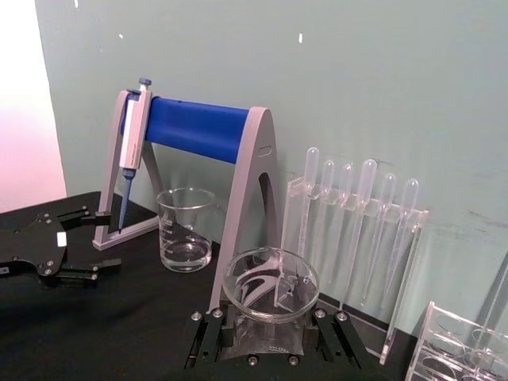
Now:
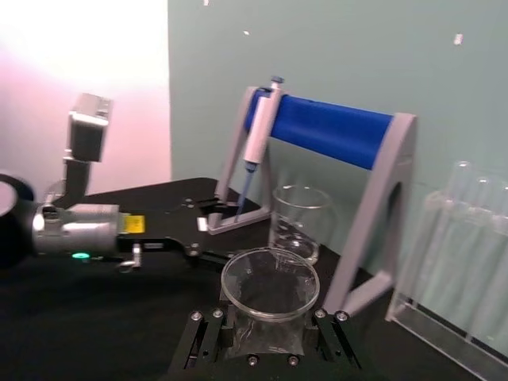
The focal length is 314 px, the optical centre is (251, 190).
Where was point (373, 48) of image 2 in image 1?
[235, 48]
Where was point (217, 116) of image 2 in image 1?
[104, 125]
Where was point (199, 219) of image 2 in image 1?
[59, 234]
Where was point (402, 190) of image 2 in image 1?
[269, 180]
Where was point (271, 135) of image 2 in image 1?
[145, 139]
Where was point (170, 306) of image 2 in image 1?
[39, 336]
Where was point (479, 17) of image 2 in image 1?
[312, 19]
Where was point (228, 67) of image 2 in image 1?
[107, 73]
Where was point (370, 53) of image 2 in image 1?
[233, 53]
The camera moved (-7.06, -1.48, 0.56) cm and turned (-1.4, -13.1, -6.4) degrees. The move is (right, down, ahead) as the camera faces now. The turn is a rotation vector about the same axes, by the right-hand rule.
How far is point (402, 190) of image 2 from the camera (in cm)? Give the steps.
In image 1: (269, 180)
Lens distortion: small
Without the rotation = (269, 180) rotated by (1.4, 13.1, 6.4) degrees = (345, 178)
Shift in x = 345 − 402 = -57 px
Pixels from centre = 345 − 251 = 94 px
Depth = (focal length × move right − pixels from centre × move ahead) ÷ shift = (314 × (-7.06) − 94 × 0.56) ÷ (-57) = (-2216.84 − 52.64) ÷ (-57) = -2269.48 ÷ (-57) = 39.8 cm
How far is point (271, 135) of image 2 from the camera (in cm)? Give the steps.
In image 1: (145, 139)
Lens distortion: small
Without the rotation = (145, 139) rotated by (1.4, 13.1, 6.4) degrees = (226, 126)
Shift in x = 226 − 271 = -45 px
Pixels from centre = 226 − 251 = -25 px
Depth = (focal length × move right − pixels from centre × move ahead) ÷ shift = (314 × (-7.06) − (-25) × 0.56) ÷ (-45) = (-2216.84 − (-14)) ÷ (-45) = -2202.84 ÷ (-45) = 49.0 cm
